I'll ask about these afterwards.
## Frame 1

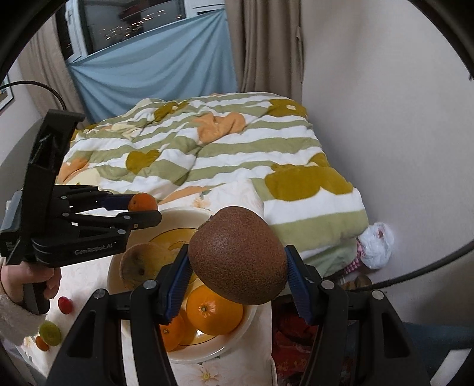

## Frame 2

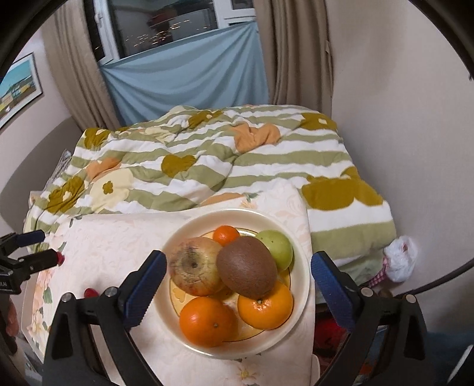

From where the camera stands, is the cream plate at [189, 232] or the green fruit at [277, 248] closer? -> the green fruit
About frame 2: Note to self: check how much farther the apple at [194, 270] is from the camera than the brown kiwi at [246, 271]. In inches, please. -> 1in
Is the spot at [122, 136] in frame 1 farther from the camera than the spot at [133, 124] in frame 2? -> no
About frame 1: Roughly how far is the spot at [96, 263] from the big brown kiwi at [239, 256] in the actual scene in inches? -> 12in
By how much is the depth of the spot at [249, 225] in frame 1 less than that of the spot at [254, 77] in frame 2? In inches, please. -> 41in
